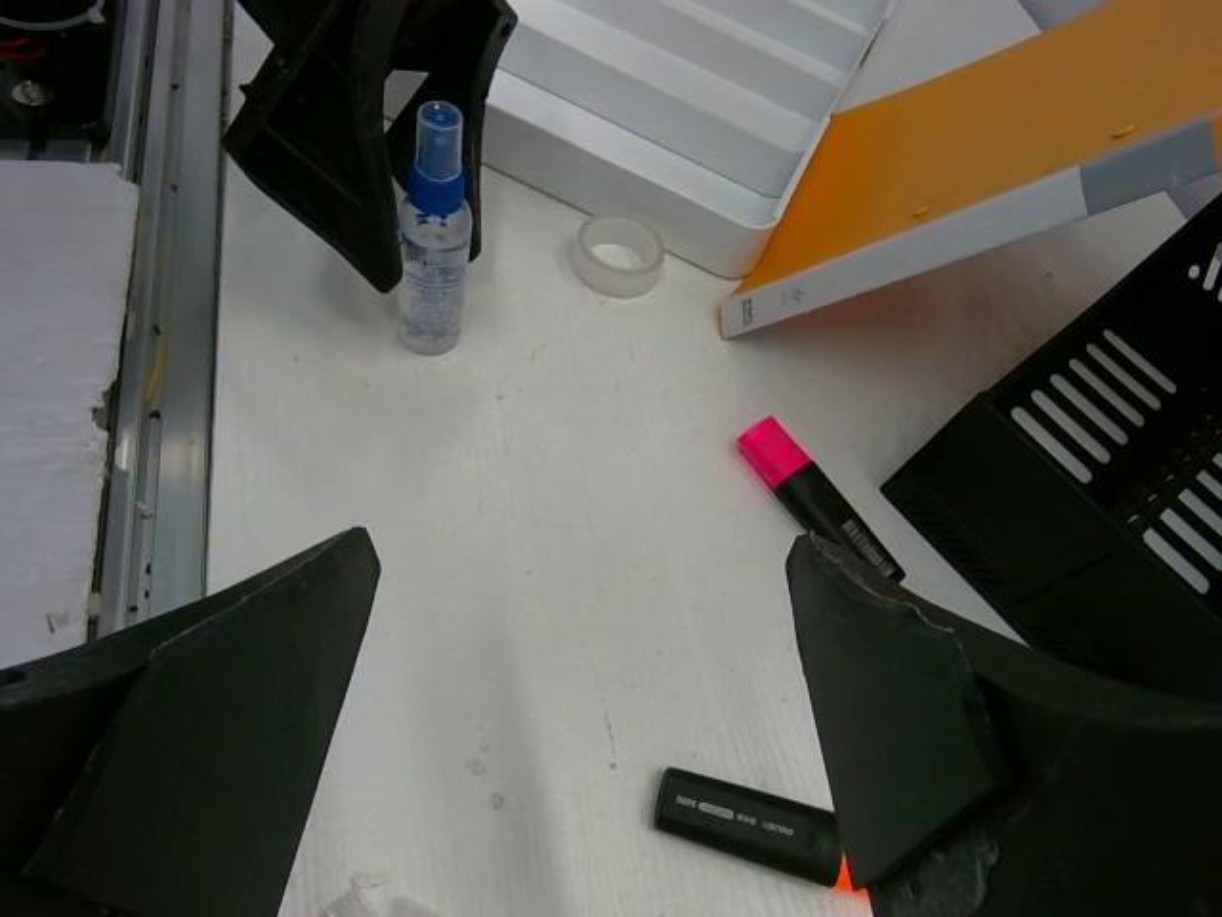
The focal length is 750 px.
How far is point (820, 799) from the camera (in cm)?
31.3
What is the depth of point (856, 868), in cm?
11.2
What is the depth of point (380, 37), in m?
0.279
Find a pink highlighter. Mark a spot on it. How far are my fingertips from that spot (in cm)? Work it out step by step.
Where the fingertips would meet: pixel (579, 553), depth ≈ 14.9 cm
Pink highlighter: pixel (770, 449), depth ≈ 38.0 cm
Forward = object depth - fingertip depth = 38.0 - 14.9 = 23.1 cm
Right of the fingertips ≈ 8.7 cm
Down from the fingertips ≈ -2.7 cm
Total distance = √(forward² + right² + down²) = √(23.1² + 8.7² + (-2.7)²) = 24.8 cm
